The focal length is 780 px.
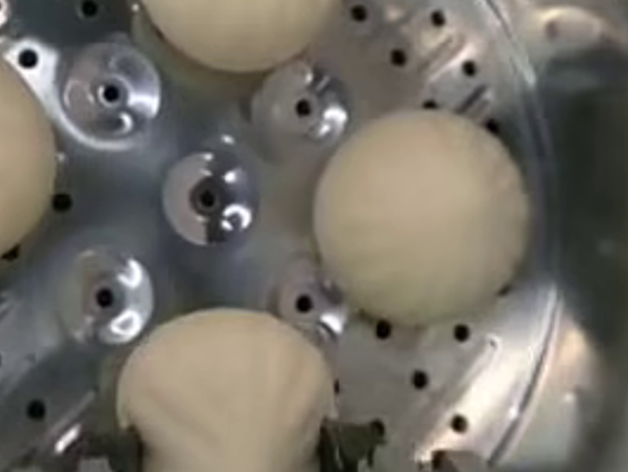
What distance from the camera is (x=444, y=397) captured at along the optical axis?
297 millimetres

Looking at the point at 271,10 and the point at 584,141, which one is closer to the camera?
the point at 271,10

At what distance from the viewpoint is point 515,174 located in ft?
0.909

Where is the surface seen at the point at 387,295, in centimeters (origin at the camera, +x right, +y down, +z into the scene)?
(2.4, 2.1, 27.7)

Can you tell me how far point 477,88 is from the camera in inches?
12.27

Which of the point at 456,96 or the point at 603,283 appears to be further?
the point at 456,96

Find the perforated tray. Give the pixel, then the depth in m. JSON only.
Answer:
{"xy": [212, 198], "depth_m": 0.286}

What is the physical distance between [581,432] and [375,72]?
0.147 meters

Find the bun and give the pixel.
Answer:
(223, 409)

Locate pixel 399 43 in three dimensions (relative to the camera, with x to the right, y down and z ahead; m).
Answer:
(0.031, -0.074, 0.312)

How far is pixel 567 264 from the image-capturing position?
29.4 centimetres

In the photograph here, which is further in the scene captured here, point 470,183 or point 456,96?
point 456,96

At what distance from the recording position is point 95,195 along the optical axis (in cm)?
27.1

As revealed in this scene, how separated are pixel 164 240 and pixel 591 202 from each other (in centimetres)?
15.0

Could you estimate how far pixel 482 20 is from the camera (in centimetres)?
31.4

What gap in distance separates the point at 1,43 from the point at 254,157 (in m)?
0.100

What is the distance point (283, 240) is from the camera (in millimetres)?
291

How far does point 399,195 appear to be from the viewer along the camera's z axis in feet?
0.888

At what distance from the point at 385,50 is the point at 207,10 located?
82 mm
